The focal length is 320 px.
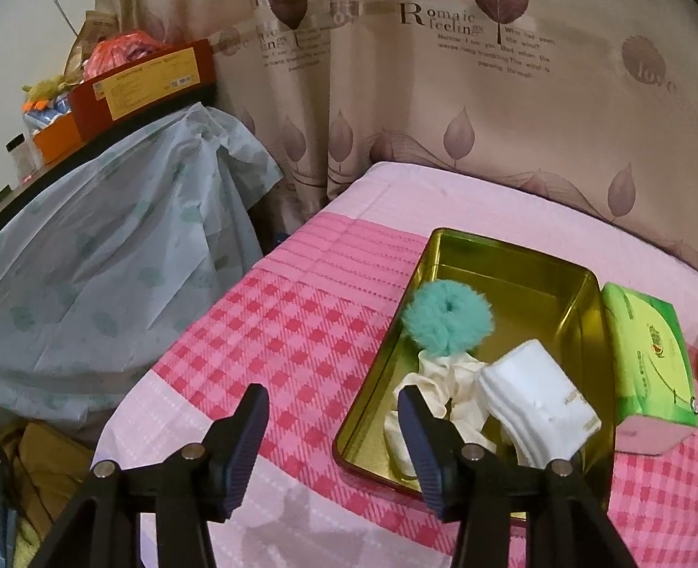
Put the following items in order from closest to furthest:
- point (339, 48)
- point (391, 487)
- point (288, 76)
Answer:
point (391, 487) < point (339, 48) < point (288, 76)

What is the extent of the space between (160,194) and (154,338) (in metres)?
0.326

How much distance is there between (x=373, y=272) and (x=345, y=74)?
322 mm

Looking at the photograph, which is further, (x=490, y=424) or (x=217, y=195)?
(x=217, y=195)

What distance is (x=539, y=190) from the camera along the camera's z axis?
0.429m

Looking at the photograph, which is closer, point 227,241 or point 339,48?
point 339,48

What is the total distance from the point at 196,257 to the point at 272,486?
57.7 cm

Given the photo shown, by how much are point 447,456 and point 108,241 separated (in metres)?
0.695

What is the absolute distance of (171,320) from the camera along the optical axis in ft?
2.081

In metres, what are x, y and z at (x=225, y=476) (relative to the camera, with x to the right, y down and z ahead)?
(-0.031, 0.048, 0.064)

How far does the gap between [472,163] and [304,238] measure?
0.317m

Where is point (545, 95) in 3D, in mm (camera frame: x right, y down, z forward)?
(295, -286, 338)

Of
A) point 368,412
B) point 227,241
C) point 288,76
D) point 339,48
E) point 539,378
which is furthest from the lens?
point 227,241

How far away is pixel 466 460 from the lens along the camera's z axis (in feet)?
0.229

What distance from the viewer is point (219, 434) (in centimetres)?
7.9

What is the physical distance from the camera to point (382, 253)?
0.352 metres

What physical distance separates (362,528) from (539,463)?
11.4cm

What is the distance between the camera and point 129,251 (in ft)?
1.820

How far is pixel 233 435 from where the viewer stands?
0.079 metres

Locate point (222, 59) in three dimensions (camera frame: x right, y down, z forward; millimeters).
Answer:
(-290, -545, 565)

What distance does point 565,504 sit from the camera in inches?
1.87

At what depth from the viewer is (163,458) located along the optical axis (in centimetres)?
18.7

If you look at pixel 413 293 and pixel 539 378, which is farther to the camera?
pixel 413 293
